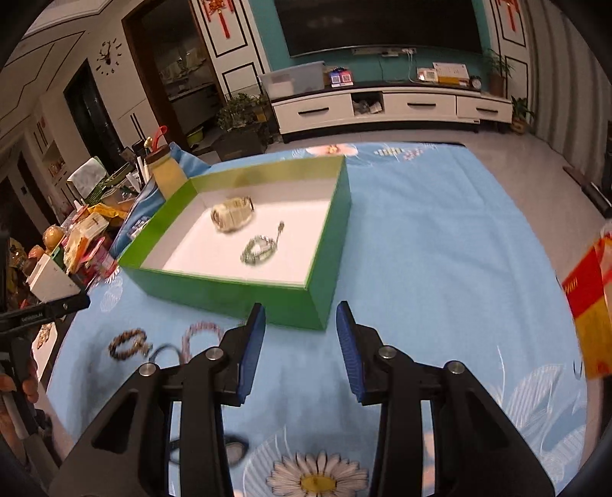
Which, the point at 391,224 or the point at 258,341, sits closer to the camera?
the point at 258,341

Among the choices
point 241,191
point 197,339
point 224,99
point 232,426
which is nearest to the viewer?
point 232,426

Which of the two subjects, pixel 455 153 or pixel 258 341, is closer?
pixel 258 341

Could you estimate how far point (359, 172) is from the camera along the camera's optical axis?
38.8 cm

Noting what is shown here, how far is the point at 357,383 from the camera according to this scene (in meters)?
0.07

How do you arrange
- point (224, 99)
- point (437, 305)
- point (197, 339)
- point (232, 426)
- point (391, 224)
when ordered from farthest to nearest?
point (224, 99)
point (391, 224)
point (197, 339)
point (437, 305)
point (232, 426)

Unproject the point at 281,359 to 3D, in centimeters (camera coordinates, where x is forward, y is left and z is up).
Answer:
(19.6, 1.9, -10.0)

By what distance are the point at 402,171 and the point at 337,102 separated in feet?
4.85

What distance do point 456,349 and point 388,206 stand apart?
21.0 cm

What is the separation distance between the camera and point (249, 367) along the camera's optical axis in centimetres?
8.1

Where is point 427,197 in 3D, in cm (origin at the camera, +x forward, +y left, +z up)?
(30.3, -18.1, 7.4)

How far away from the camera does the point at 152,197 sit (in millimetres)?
451

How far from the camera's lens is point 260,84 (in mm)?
1693

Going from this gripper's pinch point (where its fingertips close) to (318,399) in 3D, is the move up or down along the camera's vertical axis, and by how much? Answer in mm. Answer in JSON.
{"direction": "down", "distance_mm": 86}

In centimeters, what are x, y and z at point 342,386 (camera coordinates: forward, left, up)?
(16.7, -3.3, -11.3)

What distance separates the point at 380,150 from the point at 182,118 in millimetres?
3100

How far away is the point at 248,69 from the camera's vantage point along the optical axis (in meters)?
1.59

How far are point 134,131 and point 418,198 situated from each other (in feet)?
10.46

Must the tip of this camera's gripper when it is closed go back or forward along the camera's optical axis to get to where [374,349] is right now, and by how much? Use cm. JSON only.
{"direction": "back", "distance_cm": 4.8}

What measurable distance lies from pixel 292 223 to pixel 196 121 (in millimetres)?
3413

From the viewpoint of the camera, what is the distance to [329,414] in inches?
5.98

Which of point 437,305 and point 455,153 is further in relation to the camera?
point 455,153

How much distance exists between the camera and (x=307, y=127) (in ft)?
5.53

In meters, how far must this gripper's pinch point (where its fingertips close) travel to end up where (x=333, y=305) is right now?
0.10

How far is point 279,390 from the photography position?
0.18 meters

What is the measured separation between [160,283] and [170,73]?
438.5 cm

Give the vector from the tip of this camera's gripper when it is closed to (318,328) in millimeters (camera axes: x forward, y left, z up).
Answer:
(72, -13, -35)
